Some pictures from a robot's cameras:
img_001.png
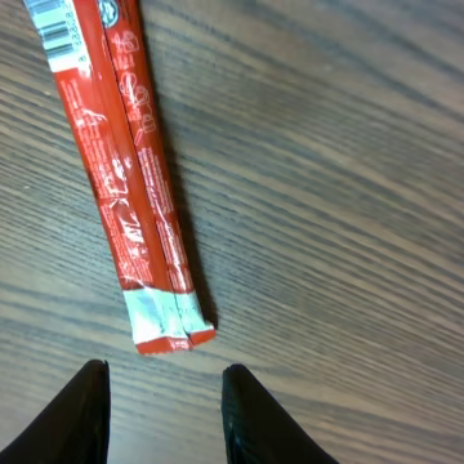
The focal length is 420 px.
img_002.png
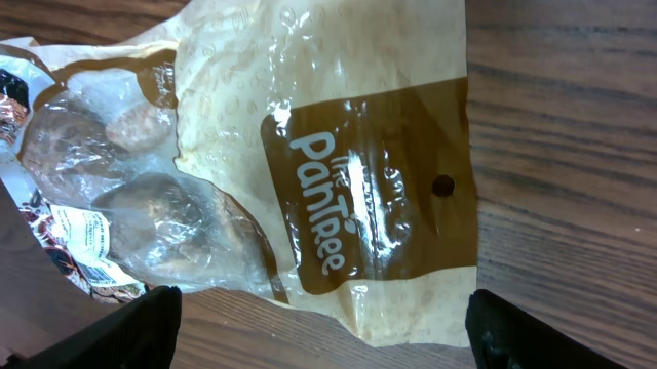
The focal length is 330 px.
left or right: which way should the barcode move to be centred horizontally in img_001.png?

Right

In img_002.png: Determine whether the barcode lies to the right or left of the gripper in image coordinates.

Left

